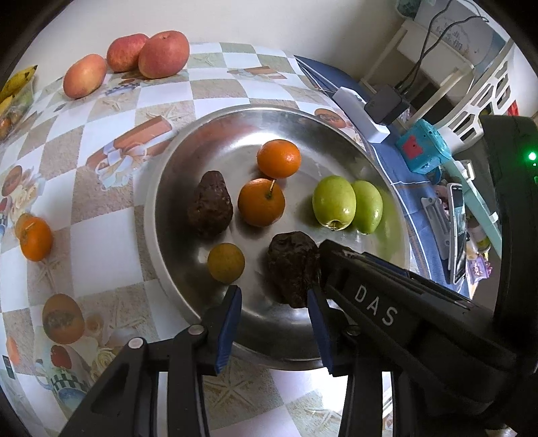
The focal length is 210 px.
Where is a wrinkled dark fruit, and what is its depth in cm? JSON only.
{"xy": [301, 258], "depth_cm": 13.1}
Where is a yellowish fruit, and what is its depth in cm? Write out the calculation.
Location: (225, 260)
Opposite edges: (217, 280), (234, 245)
Apparent size = √((234 - 217)² + (280 - 245)²) = 39 px
True size ≈ 2.6 cm
Distance from the camera = focal length × true size / apparent size = 210 × 2.6 / 39 = 14.0 cm
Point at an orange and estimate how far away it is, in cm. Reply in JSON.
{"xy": [279, 157], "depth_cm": 16.3}
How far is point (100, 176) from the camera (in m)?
0.13
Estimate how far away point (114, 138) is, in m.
0.14
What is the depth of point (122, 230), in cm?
12.9
